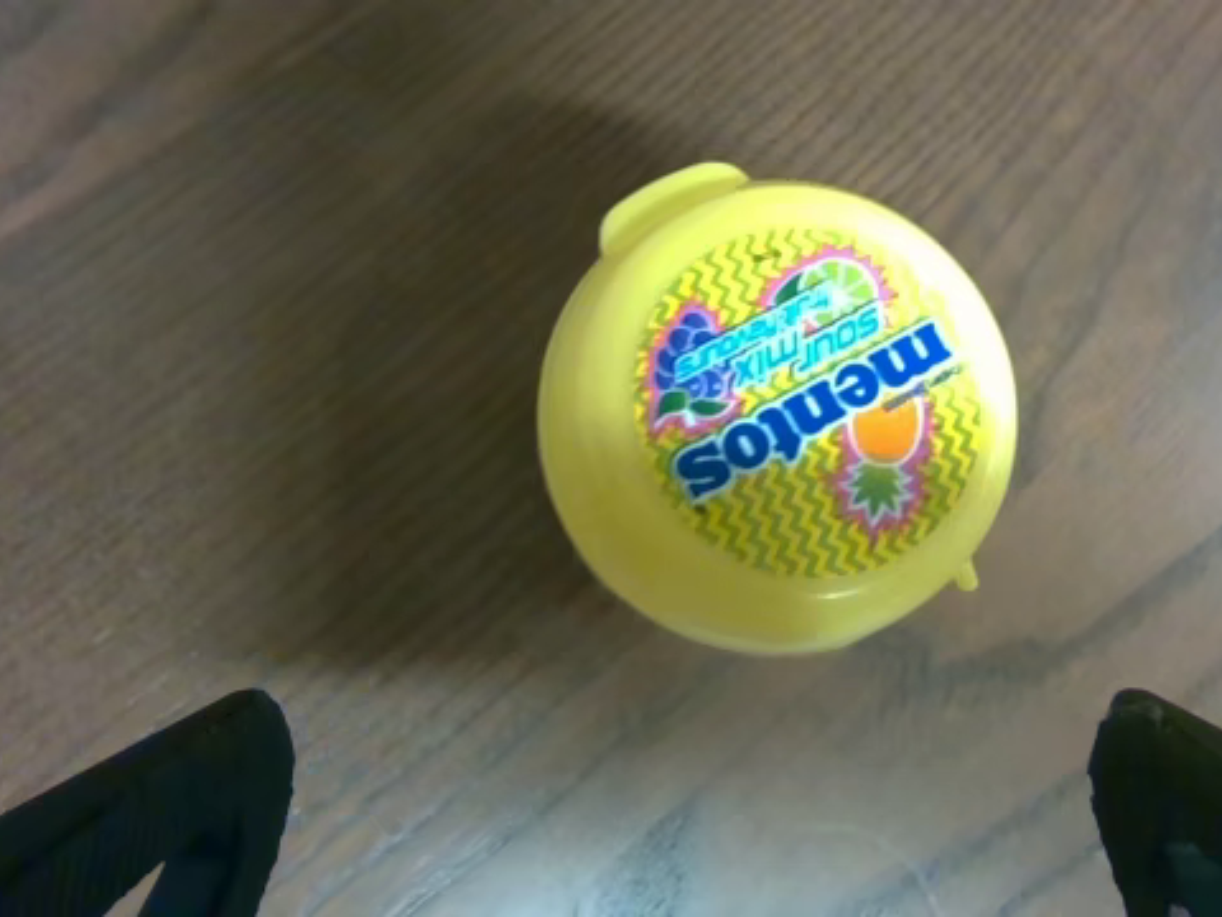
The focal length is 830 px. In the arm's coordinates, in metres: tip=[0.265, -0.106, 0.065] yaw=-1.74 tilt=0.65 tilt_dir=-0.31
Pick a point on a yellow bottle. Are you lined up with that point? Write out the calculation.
Yellow bottle: pixel (777, 403)
Where the gripper would land if lowered vertically: (647, 702)
Gap right in the picture: about 0.007 m
Gap up in the picture: about 0.038 m
Picture right, in the arm's axes = (cos(yaw), sin(yaw)) = (cos(-1.74), sin(-1.74)) = (-0.168, -0.986)
Picture up, in the arm's axes = (-sin(yaw), cos(yaw)) = (0.986, -0.168)
Move = gap right * picture right + gap up * picture up = 0.007 * (-0.168, -0.986) + 0.038 * (0.986, -0.168) = (0.036, -0.013) m
Target = tip + move = (0.265, -0.106) + (0.036, -0.013) = (0.301, -0.119) m
Length of the move = sqrt(0.036^2 + (-0.013)^2) = 0.038 m
Lined up (within 0.02 m)? 0.038 >= 0.02, so no
